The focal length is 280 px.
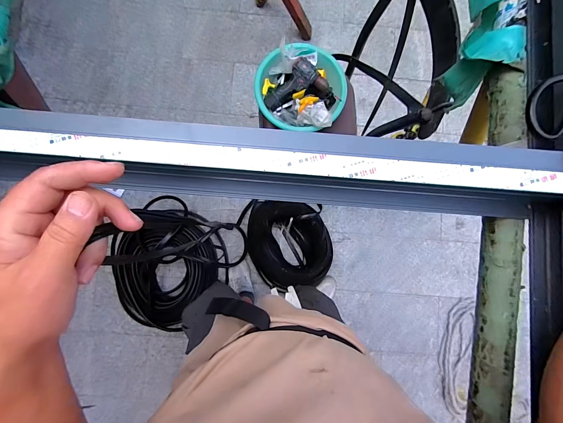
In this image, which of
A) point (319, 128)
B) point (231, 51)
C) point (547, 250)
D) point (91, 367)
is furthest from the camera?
point (231, 51)

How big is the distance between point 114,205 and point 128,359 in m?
1.53

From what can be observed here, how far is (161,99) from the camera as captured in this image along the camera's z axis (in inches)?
60.63

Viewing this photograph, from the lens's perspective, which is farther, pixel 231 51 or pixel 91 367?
pixel 231 51

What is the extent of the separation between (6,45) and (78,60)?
55.80 inches

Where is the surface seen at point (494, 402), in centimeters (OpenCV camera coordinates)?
(29.1, 26.0, 38.5)

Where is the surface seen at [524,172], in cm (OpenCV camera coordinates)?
(28.5, -4.6, 33.1)

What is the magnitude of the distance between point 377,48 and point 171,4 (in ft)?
3.94

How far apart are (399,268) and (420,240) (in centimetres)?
19.5

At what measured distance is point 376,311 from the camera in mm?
1485

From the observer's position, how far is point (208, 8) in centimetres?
160.4

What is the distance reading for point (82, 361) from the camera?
1.38 metres

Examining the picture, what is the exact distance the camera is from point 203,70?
5.157 feet

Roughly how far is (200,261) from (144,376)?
638 millimetres

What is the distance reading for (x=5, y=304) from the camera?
187mm

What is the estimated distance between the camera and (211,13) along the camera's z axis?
5.253 feet

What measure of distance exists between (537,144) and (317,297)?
66.0 cm

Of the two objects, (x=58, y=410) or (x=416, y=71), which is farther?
(x=416, y=71)

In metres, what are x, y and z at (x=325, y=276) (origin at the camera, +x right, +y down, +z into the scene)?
(0.226, 0.334, 1.444)

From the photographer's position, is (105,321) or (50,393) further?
(105,321)

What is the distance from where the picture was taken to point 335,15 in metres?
1.65

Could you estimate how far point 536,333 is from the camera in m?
0.39

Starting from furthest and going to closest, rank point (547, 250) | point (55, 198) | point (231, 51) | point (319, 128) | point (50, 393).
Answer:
point (231, 51) > point (319, 128) > point (547, 250) > point (50, 393) > point (55, 198)
